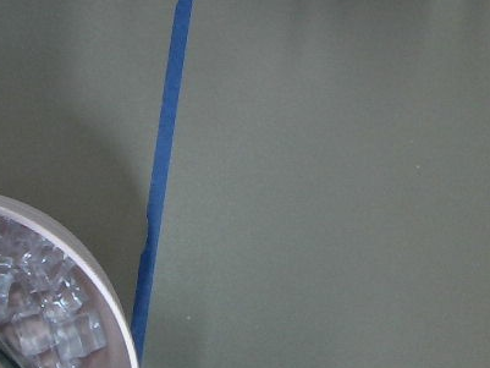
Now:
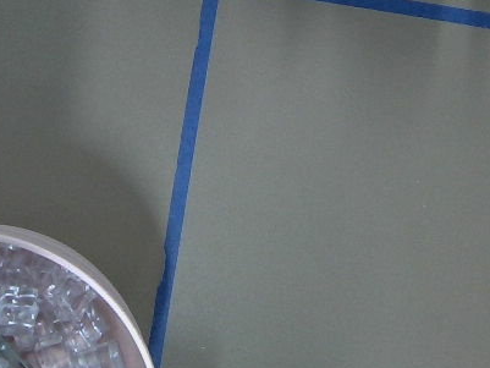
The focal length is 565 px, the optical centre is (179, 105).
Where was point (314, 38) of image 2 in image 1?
out of view
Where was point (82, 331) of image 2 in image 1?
[60, 302]
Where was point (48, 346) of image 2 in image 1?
[26, 317]
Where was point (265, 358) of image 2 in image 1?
[255, 328]
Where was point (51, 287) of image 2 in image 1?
[27, 256]
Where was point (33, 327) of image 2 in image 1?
[8, 296]
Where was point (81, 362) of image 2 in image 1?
[60, 333]
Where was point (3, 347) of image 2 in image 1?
out of view
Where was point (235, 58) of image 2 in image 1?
[218, 14]
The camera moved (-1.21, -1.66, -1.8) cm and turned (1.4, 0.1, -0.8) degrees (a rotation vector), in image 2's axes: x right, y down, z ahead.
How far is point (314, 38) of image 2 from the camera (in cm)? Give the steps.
Same point in image 1: out of view, so can't triangulate
Estimated depth ≈ 36.8 cm
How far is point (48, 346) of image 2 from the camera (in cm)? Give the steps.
Same point in image 1: (26, 317)
Lens distortion: small
Without the rotation = (26, 317) rotated by (-1.4, -0.1, 0.8) degrees = (20, 331)
Parallax in x = 20 - 48 = -28 px
Pixels from centre = 20 - 179 = -159 px
Depth = (focal length × move right - pixels from centre × move ahead) / parallax = (565 × (-1.21) - (-159) × (-1.8)) / (-28) = (-683.65 - 286.2) / (-28) = -969.85 / (-28) = 34.6 cm
